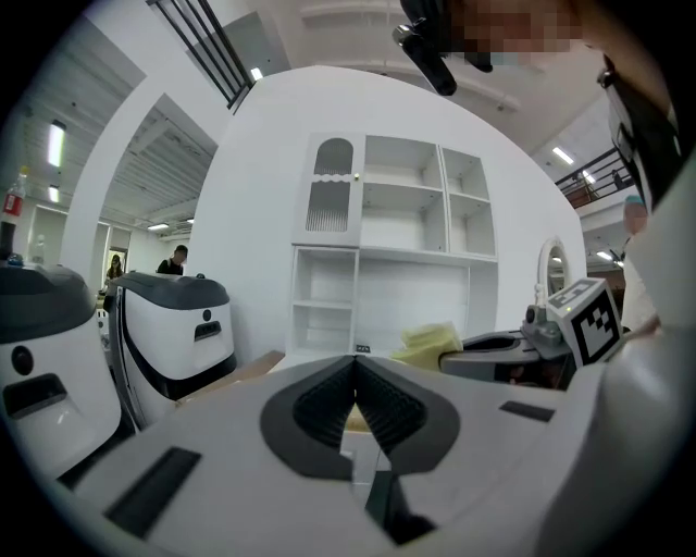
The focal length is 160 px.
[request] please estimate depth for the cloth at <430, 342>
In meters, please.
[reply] 0.170 meters
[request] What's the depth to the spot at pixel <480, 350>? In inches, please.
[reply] 5.9 inches
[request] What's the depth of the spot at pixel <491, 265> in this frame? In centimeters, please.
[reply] 70.0 centimeters
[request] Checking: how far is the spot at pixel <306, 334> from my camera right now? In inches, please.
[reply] 34.7 inches
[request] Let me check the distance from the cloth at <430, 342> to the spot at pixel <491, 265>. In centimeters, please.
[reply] 83.5 centimeters
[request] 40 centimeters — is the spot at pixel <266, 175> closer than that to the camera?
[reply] no
